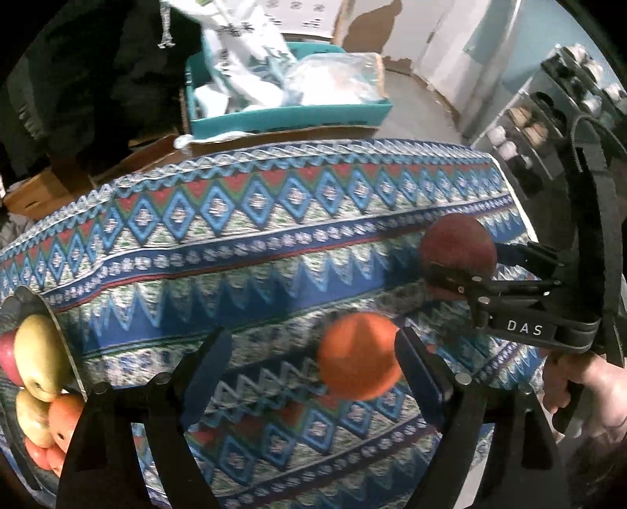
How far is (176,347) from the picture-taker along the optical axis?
5.92 inches

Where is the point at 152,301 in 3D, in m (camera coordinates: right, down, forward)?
(-0.122, 0.029, 0.153)

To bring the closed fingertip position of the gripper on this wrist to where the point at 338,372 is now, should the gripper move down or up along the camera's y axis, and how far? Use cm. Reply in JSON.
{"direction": "down", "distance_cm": 3.6}

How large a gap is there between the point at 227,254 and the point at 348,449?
7.77 inches

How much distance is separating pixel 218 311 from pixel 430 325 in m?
0.202

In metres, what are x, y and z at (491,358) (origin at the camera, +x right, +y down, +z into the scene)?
(0.218, 0.114, 0.216)

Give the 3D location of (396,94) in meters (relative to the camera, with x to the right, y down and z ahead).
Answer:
(0.472, -0.946, 1.039)

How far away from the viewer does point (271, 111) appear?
0.286 m

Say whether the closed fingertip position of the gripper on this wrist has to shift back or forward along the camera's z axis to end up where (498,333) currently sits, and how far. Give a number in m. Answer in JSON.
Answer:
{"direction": "back", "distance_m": 0.036}

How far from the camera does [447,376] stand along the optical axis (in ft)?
0.235

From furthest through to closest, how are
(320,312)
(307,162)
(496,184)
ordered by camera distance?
(496,184), (307,162), (320,312)

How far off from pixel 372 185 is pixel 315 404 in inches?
8.72

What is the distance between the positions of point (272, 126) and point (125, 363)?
1.131 ft

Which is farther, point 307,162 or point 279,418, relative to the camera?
point 307,162

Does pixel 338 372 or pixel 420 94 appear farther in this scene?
pixel 420 94

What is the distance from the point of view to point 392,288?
22.5 cm

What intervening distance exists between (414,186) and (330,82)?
24.8 centimetres

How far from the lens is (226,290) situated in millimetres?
183

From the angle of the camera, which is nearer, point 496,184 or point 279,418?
point 279,418

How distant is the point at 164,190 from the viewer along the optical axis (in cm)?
18.1

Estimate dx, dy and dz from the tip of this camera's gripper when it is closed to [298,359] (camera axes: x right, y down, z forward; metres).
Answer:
(-0.011, 0.041, 0.051)

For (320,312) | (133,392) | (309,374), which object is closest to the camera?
(133,392)

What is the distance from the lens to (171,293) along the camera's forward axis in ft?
0.535

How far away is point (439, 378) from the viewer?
2.80 inches

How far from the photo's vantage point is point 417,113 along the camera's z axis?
1.005m

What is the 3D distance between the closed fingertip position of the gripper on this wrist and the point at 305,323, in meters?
0.065

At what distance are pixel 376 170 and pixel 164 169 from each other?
22.3cm
